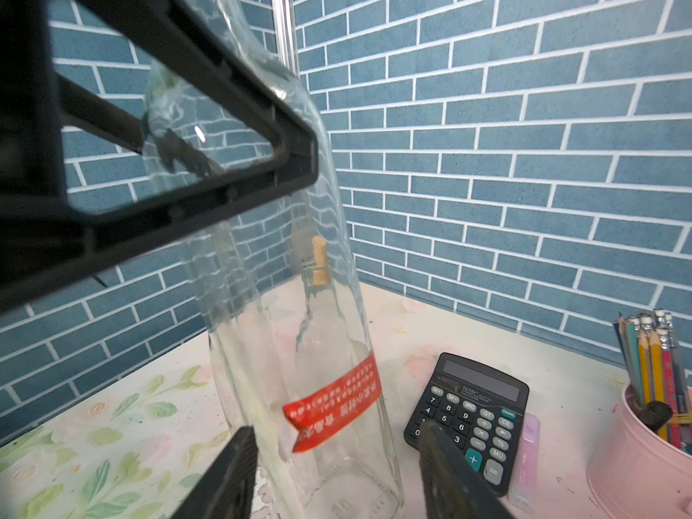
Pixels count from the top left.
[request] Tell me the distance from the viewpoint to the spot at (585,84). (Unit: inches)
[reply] The distance between the lens and the spot at (585,84) is 17.0 inches.
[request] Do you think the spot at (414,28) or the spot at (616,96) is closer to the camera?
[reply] Of the spot at (616,96) and the spot at (414,28), the one nearer the lens is the spot at (616,96).
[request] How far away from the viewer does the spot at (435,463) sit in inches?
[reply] The spot at (435,463) is at a depth of 3.1 inches.
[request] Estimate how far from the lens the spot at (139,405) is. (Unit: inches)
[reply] The camera is separated from the spot at (139,405) by 17.3 inches.
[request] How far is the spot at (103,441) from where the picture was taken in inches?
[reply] The distance from the camera to the spot at (103,441) is 15.2 inches.
